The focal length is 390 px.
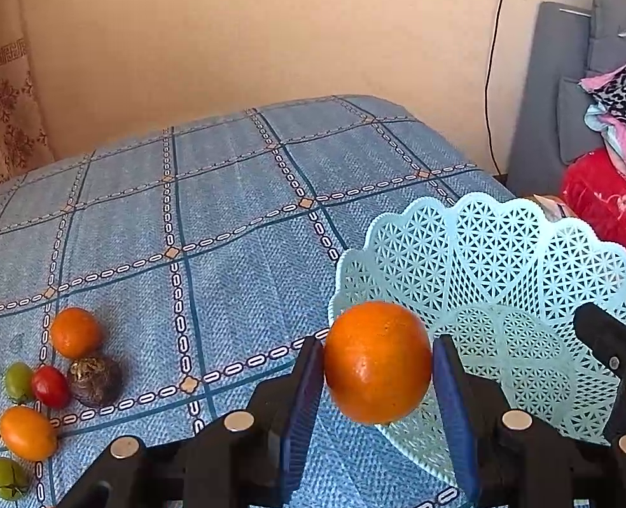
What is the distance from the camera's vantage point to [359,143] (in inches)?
16.66

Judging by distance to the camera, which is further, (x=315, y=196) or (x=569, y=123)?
(x=569, y=123)

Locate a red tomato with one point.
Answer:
(49, 387)

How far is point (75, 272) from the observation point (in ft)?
1.020

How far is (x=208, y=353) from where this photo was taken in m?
0.253

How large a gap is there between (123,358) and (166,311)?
4.9 centimetres

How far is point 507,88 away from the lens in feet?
4.226

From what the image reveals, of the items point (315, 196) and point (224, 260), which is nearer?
point (224, 260)

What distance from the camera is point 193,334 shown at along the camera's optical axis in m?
0.264

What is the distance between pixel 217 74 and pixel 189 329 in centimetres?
97.8

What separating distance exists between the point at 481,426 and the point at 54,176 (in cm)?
57.0

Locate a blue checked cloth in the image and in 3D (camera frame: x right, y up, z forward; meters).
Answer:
[204,209], at (-0.105, 0.042, 0.364)

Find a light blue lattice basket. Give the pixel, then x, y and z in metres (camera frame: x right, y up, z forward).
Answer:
[503, 266], at (0.138, -0.010, 0.261)

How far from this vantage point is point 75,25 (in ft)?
2.644

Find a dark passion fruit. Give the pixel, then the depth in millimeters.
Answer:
(94, 381), 216 millimeters

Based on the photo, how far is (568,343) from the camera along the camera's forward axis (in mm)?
221

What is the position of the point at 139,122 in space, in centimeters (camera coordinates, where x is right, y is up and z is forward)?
(-53.5, 38.5, 105.2)

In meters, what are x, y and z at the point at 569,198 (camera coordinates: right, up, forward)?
(0.911, 0.200, 1.175)

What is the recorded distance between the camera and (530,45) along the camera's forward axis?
1.175 m

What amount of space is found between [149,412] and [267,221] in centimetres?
18.5

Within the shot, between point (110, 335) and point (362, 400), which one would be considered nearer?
point (362, 400)
